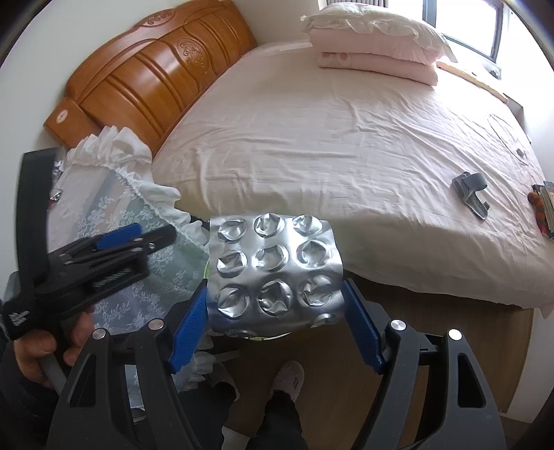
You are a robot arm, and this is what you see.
Question: Depth of point (171, 287) minus depth of point (370, 335) in inches?
Answer: Point (171, 287) sits 15 inches further back.

Question: Measure point (336, 345) to point (376, 227), straight line. I need it in inches.
Answer: That's roughly 25 inches.

Question: In terms of distance from the camera, does point (336, 345) exceed point (376, 227)?
Answer: Yes.

Question: Please determine how far apart point (221, 368) and point (180, 100) are. I need it in inches.
Answer: ~50 inches

Question: Distance between point (405, 85) and point (370, 335) please
I need it in inches.
Answer: Straight line: 44 inches.

Question: What depth would a depth sensor at the camera report for point (180, 100) in inches?
Answer: Its depth is about 32 inches.

